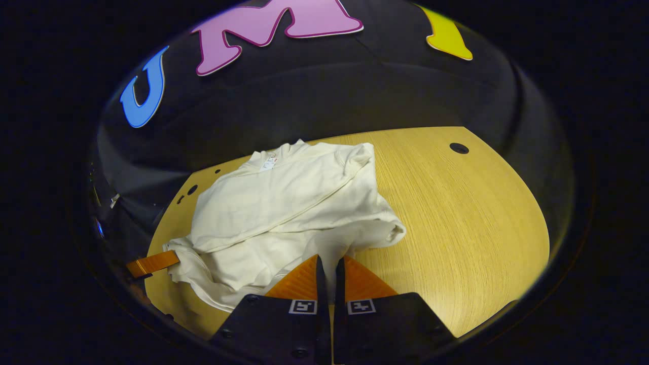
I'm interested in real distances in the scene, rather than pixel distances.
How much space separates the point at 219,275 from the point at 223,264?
0.028 meters

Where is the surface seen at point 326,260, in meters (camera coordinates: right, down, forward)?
(0.001, 0.073, 0.128)

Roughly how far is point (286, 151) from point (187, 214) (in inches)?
15.74

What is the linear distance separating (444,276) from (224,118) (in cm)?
60.5

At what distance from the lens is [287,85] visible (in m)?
0.297

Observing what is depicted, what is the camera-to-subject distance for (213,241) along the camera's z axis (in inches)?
9.79

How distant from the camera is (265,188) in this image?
34.4cm

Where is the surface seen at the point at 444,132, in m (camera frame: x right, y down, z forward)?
(0.365, -0.190, 0.374)

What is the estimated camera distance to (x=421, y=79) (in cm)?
26.6

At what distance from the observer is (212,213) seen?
0.299 meters

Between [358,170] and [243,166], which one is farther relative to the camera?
[243,166]

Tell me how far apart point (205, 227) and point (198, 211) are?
0.069m

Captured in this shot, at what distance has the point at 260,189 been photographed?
1.130 feet

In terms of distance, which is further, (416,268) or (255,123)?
(255,123)

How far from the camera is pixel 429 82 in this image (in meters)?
0.268

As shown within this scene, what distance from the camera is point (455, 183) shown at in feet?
0.806

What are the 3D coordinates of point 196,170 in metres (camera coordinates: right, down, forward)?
(-0.572, -0.081, 0.553)

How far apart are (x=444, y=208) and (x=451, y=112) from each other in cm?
37.5

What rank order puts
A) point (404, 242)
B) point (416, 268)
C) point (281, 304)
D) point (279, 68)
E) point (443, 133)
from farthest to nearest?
point (443, 133) > point (279, 68) > point (404, 242) > point (416, 268) > point (281, 304)

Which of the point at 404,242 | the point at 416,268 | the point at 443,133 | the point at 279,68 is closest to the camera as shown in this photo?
the point at 416,268

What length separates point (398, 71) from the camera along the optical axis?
25.8 cm

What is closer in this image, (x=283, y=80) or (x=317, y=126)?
(x=283, y=80)

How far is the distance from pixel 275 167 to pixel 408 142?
0.353 metres
